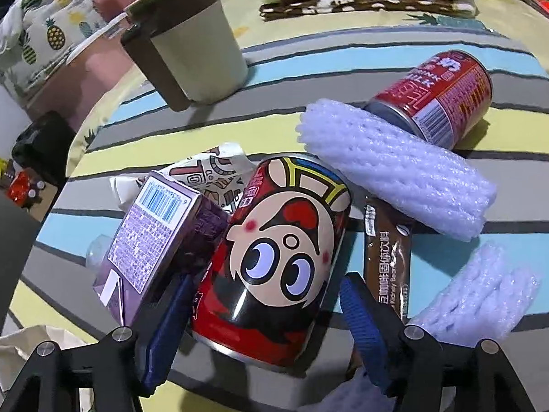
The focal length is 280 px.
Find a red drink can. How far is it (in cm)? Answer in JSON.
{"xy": [265, 281], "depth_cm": 9.5}
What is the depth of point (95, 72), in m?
0.779
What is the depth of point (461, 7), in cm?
33.4
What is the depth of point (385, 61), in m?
0.213
